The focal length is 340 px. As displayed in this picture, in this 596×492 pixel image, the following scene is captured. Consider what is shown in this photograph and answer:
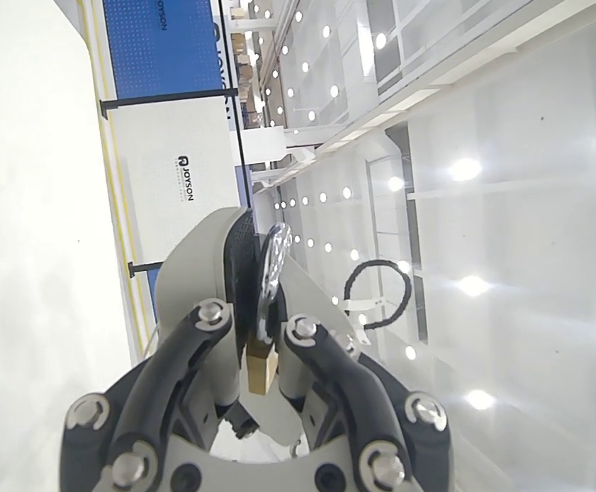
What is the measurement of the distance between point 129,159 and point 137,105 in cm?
46.8

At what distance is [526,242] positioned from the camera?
4915 millimetres

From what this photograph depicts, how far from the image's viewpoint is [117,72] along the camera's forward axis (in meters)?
2.707

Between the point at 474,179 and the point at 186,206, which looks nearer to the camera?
the point at 186,206

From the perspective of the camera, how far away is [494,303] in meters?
5.525

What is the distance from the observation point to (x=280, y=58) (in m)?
8.437

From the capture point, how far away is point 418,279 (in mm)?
6884

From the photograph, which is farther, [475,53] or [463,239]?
[463,239]

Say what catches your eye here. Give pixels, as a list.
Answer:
- silver shackle [273,265]

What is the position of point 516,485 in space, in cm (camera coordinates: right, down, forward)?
(363.0, 397.8, 563.9)

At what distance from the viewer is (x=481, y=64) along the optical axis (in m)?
4.882

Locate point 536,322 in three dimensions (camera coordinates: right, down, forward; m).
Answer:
(3.381, 1.091, 4.981)

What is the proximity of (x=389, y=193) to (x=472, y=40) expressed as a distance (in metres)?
2.972

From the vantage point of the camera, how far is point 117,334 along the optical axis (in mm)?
523

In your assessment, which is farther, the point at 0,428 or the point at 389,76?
the point at 389,76

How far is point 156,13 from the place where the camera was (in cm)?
272.5

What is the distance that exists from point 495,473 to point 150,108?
25.284ft

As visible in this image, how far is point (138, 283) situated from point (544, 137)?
16.915ft
